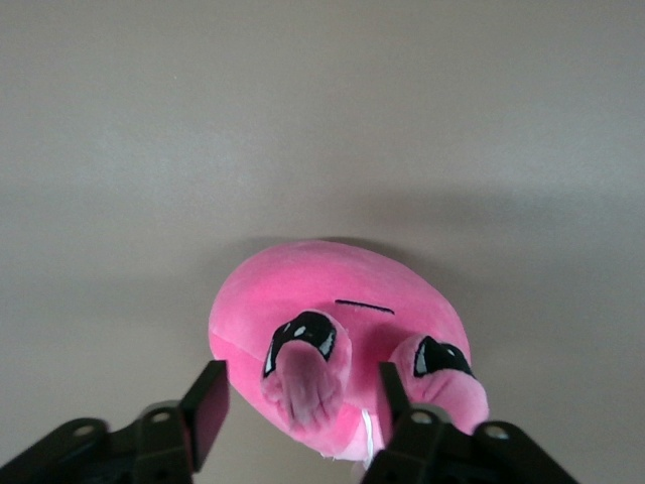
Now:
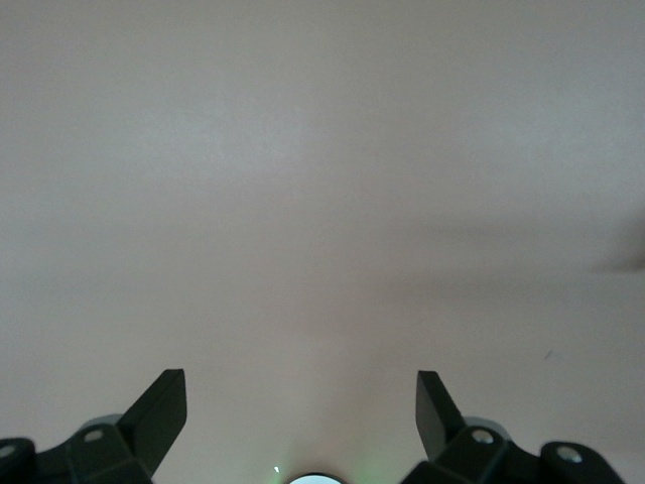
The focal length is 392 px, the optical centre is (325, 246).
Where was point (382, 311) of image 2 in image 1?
out of view
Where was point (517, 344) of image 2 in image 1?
out of view
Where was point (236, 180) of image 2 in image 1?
[137, 298]
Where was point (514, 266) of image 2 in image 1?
[604, 445]
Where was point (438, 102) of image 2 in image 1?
[493, 177]
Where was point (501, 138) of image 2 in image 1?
[595, 241]
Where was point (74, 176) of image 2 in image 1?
out of view
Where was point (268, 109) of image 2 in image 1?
[193, 178]
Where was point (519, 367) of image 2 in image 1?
out of view
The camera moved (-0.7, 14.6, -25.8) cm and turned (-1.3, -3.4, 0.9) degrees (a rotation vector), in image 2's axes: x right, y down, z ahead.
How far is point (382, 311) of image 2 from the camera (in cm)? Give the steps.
Match in image 1: out of view, so can't triangulate
Estimated depth ≈ 64.5 cm
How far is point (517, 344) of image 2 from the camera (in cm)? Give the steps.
Match in image 1: out of view, so can't triangulate
Estimated depth ≈ 64.0 cm
